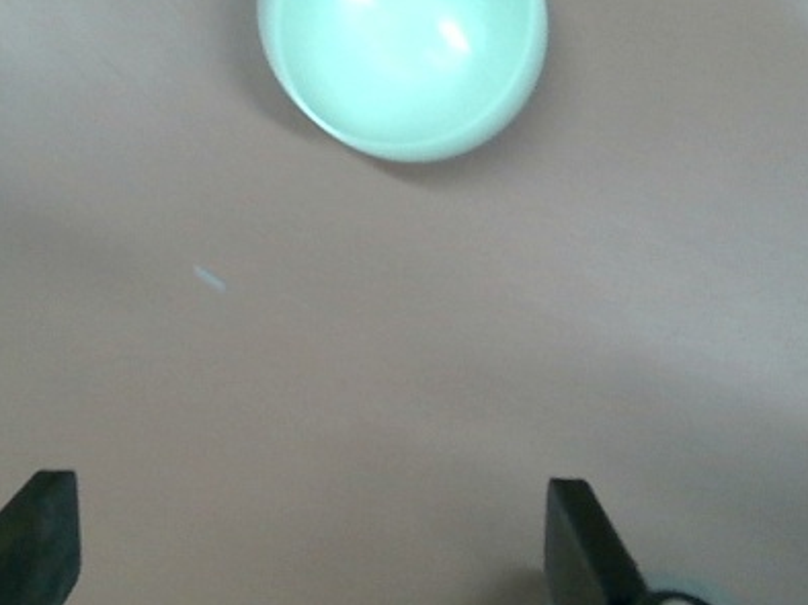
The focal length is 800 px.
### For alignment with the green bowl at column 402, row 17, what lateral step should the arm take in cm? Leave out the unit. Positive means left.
-3.1

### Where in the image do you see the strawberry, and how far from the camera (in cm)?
not in the image

